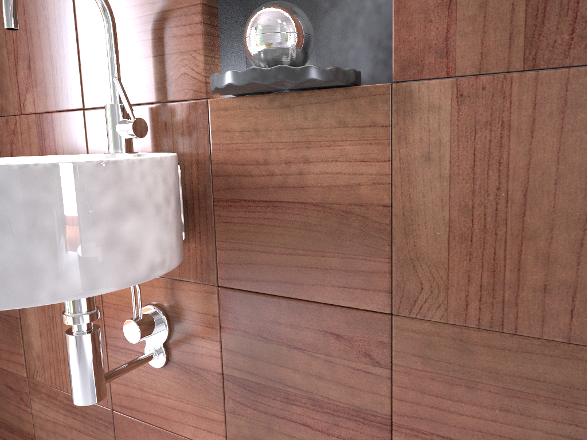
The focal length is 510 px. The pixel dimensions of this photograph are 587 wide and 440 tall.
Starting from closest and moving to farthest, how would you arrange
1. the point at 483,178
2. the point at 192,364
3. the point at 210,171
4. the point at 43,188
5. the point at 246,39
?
the point at 43,188 → the point at 483,178 → the point at 246,39 → the point at 210,171 → the point at 192,364

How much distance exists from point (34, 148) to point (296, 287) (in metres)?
0.69

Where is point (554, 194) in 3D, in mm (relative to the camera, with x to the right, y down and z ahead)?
(300, -29, 585)

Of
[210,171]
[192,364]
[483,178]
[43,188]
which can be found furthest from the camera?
[192,364]

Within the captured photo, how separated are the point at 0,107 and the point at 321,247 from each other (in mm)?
849

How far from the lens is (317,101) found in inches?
28.6

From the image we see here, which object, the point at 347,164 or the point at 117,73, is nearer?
the point at 347,164

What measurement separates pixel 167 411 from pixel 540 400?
2.25 feet

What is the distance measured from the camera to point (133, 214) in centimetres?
66

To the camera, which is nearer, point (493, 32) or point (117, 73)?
point (493, 32)

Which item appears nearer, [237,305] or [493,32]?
[493,32]

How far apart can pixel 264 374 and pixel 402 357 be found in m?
0.25

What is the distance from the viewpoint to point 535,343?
621mm

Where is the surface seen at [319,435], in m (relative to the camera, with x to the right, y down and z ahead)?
(0.04, 0.35, 0.81)

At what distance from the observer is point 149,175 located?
680 millimetres

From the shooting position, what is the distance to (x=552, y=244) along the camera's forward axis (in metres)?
0.59

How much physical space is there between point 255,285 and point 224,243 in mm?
89

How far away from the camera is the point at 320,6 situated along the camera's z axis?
2.71ft

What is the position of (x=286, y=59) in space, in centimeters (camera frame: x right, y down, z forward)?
(-1, -22, 70)

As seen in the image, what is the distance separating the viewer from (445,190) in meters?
0.65

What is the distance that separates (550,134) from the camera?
1.90 ft

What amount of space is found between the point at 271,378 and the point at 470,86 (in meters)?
0.55

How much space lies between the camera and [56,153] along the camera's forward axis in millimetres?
1061
